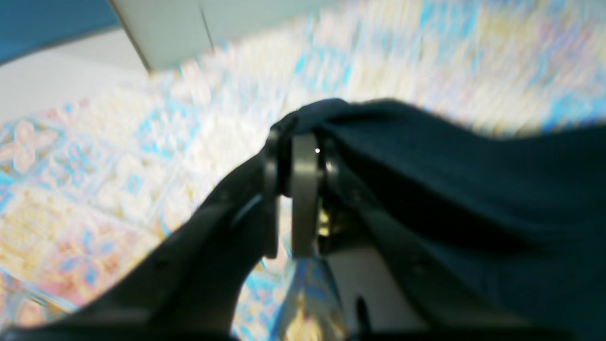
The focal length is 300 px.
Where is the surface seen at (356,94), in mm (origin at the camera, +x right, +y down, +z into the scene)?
(78, -110, 439)

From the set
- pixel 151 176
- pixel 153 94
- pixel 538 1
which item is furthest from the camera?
pixel 538 1

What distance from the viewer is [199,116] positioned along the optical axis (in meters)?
0.42

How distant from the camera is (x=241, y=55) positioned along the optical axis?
486 millimetres

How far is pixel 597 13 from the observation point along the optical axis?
52.3cm

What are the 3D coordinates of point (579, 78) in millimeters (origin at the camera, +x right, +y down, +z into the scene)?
(413, -138, 449)

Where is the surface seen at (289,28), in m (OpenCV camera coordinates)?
(-0.024, -0.247, 0.519)

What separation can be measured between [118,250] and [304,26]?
1.452 ft

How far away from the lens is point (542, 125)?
40.7cm

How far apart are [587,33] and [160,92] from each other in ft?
2.30

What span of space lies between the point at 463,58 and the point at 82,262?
583 millimetres

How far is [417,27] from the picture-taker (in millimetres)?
515

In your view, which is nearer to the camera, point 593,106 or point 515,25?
point 593,106

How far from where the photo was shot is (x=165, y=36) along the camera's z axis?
42.9 centimetres

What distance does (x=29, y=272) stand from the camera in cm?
31.1

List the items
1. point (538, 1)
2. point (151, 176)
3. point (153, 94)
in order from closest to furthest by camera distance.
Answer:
point (151, 176)
point (153, 94)
point (538, 1)

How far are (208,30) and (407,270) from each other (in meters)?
0.48

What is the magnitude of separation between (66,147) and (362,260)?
0.47m

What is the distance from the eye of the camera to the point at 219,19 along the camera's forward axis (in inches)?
17.64

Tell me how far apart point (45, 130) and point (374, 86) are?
0.47 m

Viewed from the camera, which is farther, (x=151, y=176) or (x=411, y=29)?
(x=411, y=29)

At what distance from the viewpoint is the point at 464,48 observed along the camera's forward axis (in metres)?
0.48

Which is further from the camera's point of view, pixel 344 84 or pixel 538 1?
pixel 538 1
